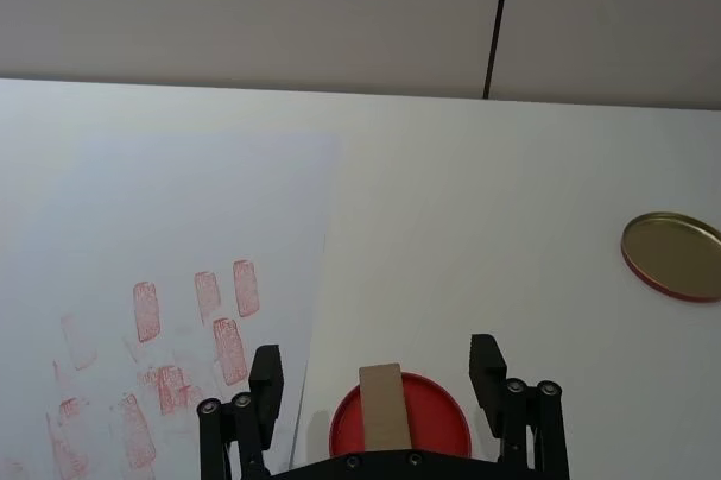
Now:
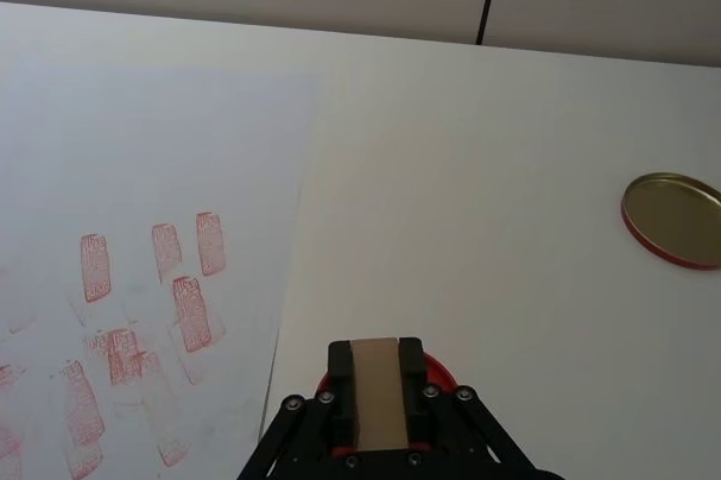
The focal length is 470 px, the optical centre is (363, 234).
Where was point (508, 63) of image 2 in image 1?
[513, 114]
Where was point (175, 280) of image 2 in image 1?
[215, 322]
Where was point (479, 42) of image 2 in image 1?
[485, 96]
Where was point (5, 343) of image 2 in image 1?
[71, 379]
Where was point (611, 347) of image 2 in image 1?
[613, 377]
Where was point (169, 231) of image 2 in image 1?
[209, 278]
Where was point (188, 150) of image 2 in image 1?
[225, 205]
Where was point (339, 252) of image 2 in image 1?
[360, 293]
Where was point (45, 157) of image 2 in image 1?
[103, 215]
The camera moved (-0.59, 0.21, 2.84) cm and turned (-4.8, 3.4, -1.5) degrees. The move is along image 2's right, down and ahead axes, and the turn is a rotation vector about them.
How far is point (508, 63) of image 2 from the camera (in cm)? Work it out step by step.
Same point in image 1: (513, 114)
Lens distortion: small
Without the rotation = (513, 114) rotated by (4.8, -3.4, 1.5) degrees = (490, 77)
Shift in x = 490 − 508 = -18 px
Pixels from centre = 490 − 363 = 127 px
Depth = (focal length × move right − pixels from centre × move ahead) ÷ shift = (470 × (-0.59) − 127 × 2.84) ÷ (-18) = (-277.3 − 360.68) ÷ (-18) = -637.98 ÷ (-18) = 35.4 cm
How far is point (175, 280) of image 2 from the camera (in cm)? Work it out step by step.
Same point in image 1: (215, 322)
Lens distortion: small
Without the rotation = (215, 322) rotated by (4.8, -3.4, 1.5) degrees = (184, 279)
Shift in x = 184 − 175 = 9 px, too small to triangulate
Depth ≈ 23.4 cm
